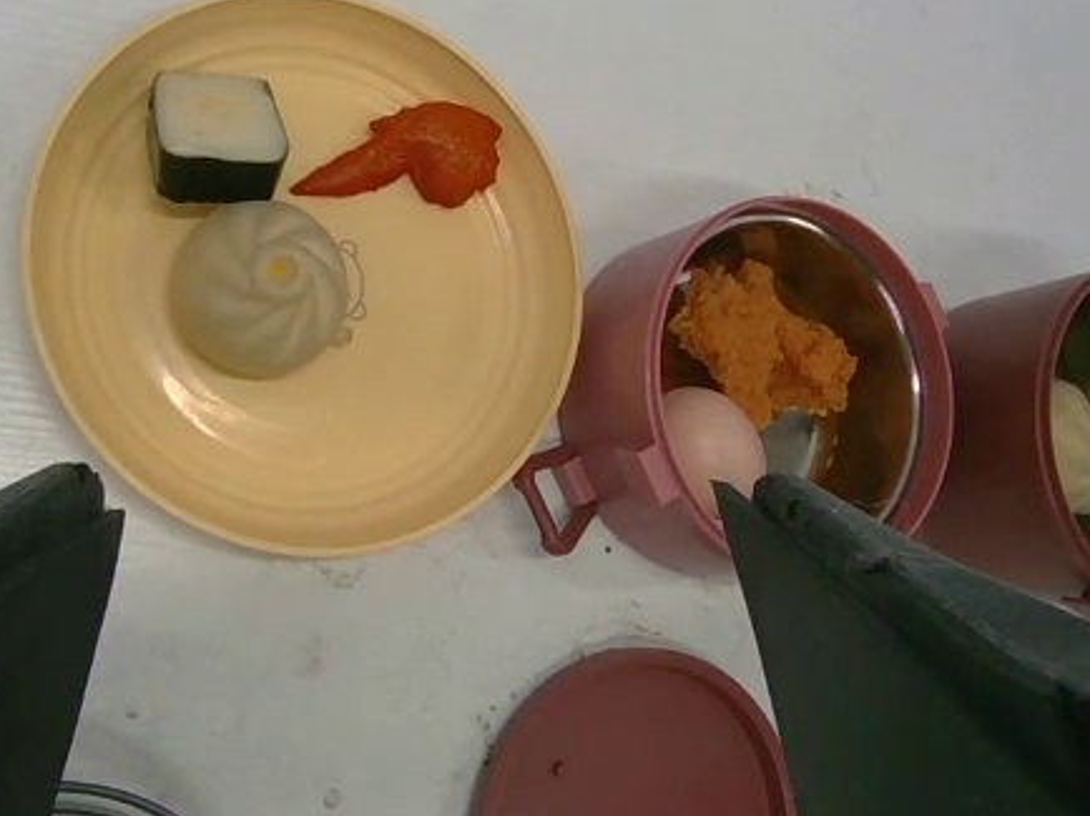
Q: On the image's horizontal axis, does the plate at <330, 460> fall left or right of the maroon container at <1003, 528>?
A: Left
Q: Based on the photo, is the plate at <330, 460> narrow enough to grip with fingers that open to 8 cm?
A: No
